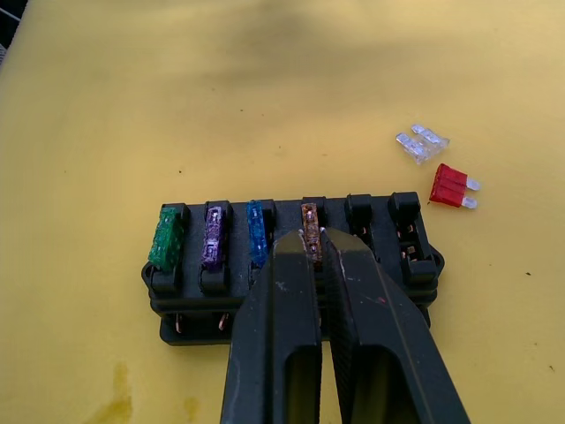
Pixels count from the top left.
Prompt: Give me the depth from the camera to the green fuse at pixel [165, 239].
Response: 0.113 m

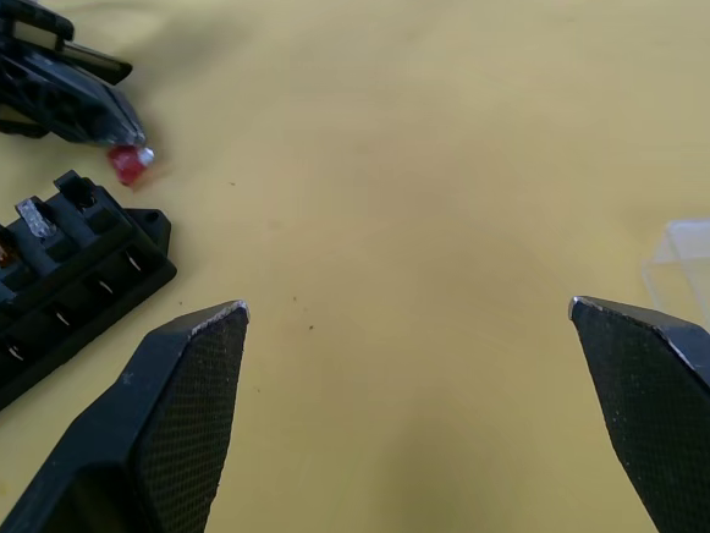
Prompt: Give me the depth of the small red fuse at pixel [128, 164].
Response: 0.215 m

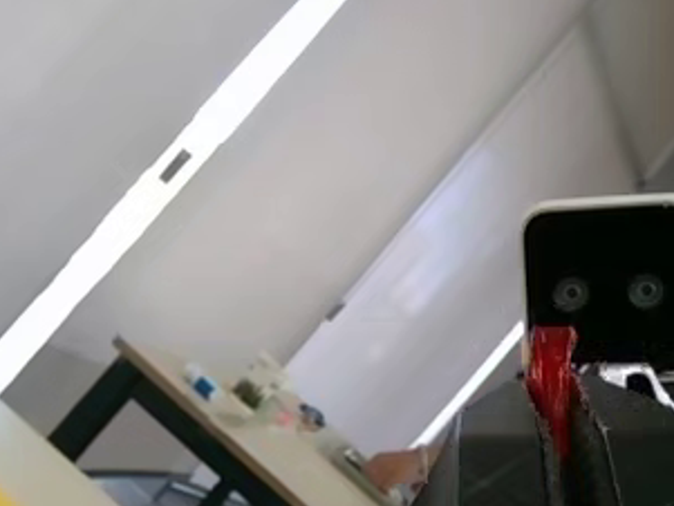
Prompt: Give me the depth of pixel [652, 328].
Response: 0.208 m

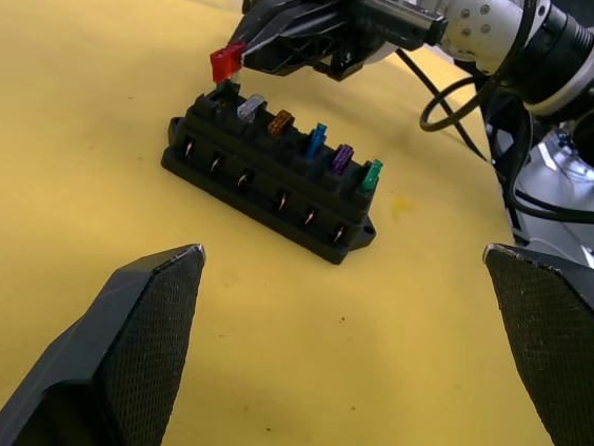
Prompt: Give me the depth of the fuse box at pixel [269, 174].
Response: 0.180 m

